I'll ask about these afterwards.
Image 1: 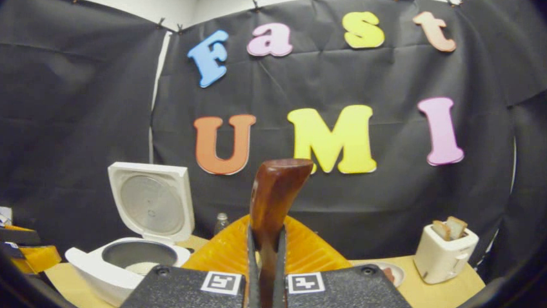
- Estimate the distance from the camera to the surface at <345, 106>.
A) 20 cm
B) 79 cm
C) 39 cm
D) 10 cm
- B
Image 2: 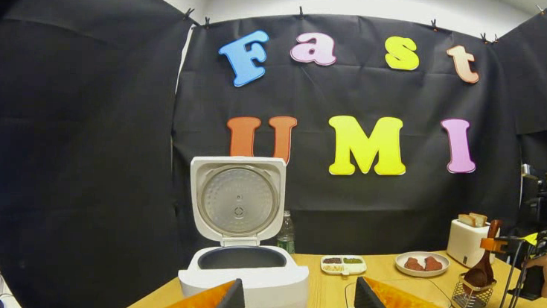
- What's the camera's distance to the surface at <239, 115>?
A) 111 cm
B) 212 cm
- A
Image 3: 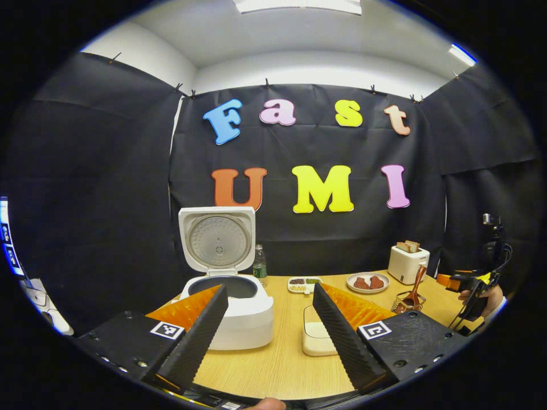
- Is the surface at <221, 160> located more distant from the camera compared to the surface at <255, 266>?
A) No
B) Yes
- B
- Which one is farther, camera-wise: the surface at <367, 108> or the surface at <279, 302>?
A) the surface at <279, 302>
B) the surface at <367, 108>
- B
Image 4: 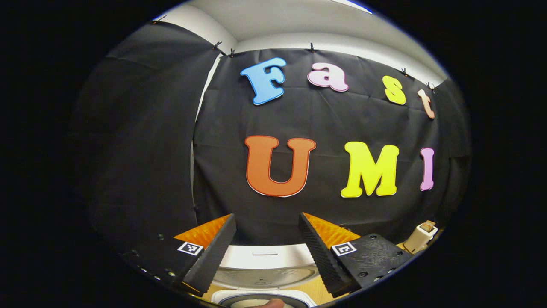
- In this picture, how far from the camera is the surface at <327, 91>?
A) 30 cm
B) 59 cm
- B
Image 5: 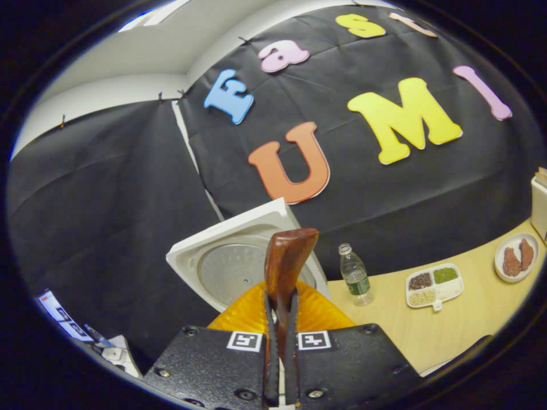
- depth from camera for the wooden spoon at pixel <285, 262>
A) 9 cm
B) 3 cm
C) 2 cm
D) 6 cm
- A
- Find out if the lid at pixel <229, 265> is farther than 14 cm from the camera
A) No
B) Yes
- B
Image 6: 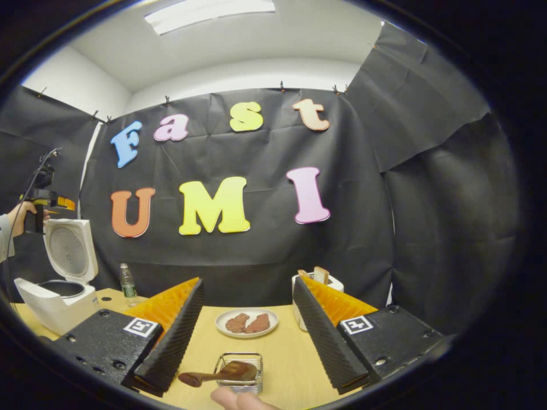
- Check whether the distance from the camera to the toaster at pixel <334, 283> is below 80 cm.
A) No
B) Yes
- B
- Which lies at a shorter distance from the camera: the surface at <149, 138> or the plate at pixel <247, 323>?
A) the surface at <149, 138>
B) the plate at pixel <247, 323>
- B
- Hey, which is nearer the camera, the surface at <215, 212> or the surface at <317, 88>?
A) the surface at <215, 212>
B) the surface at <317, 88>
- A
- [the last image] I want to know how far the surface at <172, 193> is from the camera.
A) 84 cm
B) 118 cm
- A
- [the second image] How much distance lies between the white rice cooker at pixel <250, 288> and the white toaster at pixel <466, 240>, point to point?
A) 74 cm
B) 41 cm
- A
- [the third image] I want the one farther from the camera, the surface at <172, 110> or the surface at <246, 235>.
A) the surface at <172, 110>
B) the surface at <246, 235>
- A
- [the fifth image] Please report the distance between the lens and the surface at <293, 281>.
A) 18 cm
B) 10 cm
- B
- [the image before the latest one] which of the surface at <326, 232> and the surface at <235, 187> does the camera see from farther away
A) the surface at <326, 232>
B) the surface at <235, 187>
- B
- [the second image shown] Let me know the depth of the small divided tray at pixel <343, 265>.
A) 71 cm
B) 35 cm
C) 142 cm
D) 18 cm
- A
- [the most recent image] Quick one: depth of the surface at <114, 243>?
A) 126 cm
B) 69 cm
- B
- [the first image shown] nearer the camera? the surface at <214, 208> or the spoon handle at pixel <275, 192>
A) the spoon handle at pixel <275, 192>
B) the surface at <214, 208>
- A
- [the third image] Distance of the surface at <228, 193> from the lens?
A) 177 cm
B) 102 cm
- B
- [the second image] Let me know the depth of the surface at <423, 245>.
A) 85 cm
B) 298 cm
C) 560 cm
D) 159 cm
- A
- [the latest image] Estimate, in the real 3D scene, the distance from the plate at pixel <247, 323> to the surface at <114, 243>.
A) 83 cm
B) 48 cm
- A
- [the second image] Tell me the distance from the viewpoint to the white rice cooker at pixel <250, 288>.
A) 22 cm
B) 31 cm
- B
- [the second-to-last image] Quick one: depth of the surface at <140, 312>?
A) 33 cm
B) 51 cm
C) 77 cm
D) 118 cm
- B
